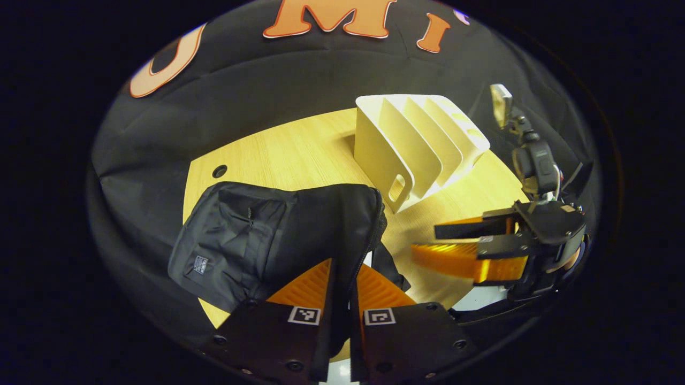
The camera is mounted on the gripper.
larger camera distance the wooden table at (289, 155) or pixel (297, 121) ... pixel (297, 121)
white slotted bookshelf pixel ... (417, 144)
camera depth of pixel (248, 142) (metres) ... 0.49
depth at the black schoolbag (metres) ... 0.28
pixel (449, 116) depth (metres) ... 0.36
